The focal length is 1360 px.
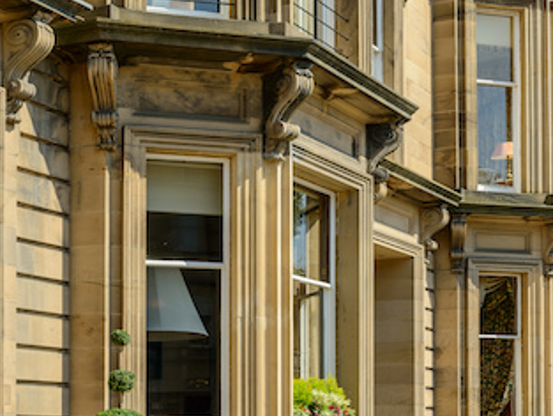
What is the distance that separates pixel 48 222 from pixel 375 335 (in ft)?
25.0

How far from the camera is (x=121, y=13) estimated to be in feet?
36.4

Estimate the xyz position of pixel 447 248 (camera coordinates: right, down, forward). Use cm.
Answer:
(233, 55, 1849)

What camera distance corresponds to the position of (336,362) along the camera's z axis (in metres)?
14.4

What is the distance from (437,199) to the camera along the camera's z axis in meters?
17.7

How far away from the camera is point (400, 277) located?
17609mm

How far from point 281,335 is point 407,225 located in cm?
578

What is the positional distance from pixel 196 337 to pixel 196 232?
0.91 meters

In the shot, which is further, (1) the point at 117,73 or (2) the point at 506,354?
(2) the point at 506,354

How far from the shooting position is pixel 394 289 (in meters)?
17.6

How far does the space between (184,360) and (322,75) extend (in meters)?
2.88

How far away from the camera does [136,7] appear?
11348 mm

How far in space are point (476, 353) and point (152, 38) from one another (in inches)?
354

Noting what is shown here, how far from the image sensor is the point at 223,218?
11.9 m

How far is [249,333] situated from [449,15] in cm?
821

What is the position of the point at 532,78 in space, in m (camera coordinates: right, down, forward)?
(3.60, -1.81, 19.21)

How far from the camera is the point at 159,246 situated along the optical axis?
11.7 meters

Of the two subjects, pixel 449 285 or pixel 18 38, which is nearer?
pixel 18 38

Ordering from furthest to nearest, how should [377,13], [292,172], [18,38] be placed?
[377,13], [292,172], [18,38]

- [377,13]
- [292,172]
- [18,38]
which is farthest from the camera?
[377,13]

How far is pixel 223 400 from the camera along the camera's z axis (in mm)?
11720

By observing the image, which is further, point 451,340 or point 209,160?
point 451,340

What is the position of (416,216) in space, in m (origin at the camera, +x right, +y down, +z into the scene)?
(1.81, 0.12, 17.69)
